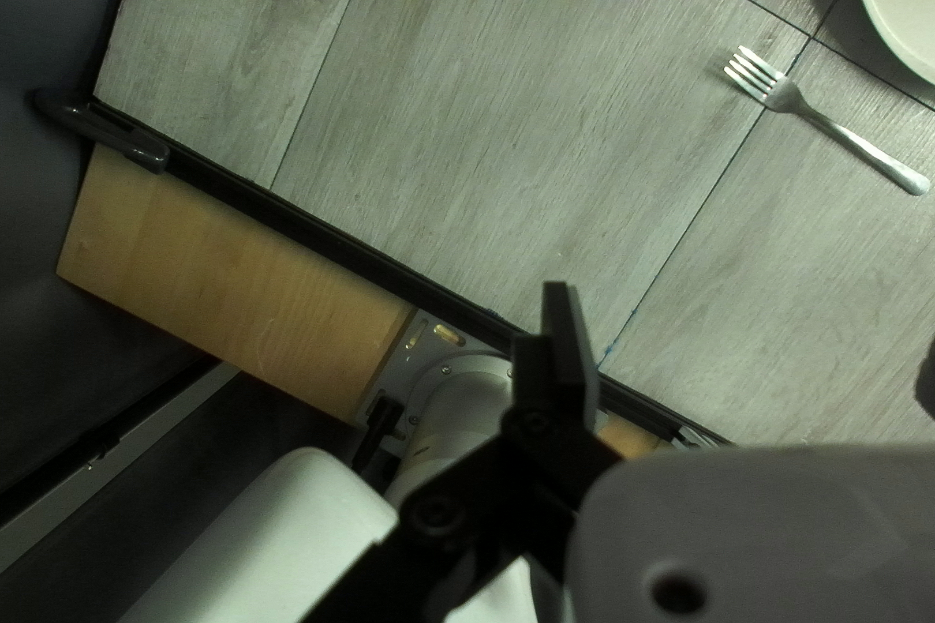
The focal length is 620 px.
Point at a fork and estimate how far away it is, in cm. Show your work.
Location: (800, 103)
Opposite edges: (730, 59), (918, 195)
Apparent size = sqrt((918 - 730)**2 + (195 - 59)**2) = 232 px
Real size ~ 17.6 cm
Distance from the camera = focal length * real size / apparent size = 620 * 17.6 / 232 = 47.0 cm
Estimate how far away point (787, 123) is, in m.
0.462
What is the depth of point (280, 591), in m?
0.248
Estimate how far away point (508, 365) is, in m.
0.504
